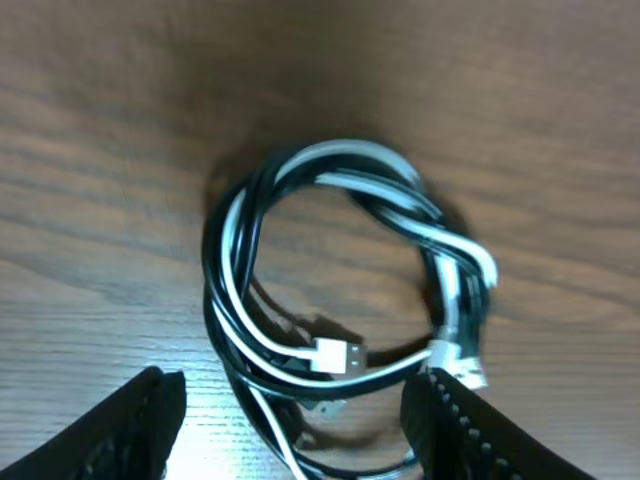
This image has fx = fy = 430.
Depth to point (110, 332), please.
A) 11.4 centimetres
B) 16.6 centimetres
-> B
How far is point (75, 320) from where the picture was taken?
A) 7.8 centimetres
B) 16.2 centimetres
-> B
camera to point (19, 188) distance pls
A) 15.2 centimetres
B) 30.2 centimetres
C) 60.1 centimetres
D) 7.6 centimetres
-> A
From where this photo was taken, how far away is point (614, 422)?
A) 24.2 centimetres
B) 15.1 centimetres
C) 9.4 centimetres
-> A
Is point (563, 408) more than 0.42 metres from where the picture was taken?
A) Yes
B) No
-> B
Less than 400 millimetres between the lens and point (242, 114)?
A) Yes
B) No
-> A
